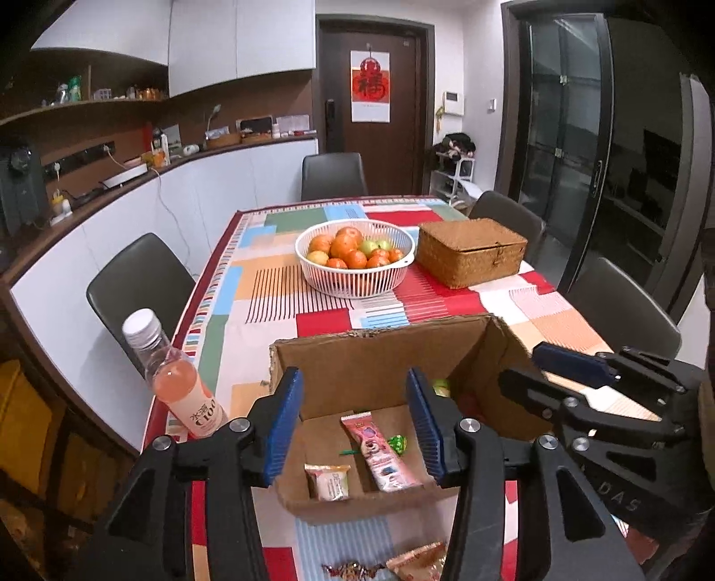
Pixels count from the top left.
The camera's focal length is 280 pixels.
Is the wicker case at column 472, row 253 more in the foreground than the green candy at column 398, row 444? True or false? False
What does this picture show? It shows a robot gripper in front of an open cardboard box of snacks on a table with a colorful cloth, with fruit and a drink nearby.
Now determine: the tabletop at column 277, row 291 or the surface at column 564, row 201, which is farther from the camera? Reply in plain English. The surface at column 564, row 201 is the more distant one.
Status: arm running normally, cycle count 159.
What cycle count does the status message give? 159
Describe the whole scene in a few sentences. A table with a colorful patchwork cloth stands in a room with white cabinets, dark chairs and a dark door. On it are an open cardboard box with a few wrapped snacks inside, a white basket of fruit, a brown woven box and a bottle of pink drink. Black gripper parts with blue fingertips reach in from the bottom and right of the view.
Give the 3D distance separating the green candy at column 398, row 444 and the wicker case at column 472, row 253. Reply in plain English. Somewhere around 15.9 in.
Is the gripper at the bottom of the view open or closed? Open
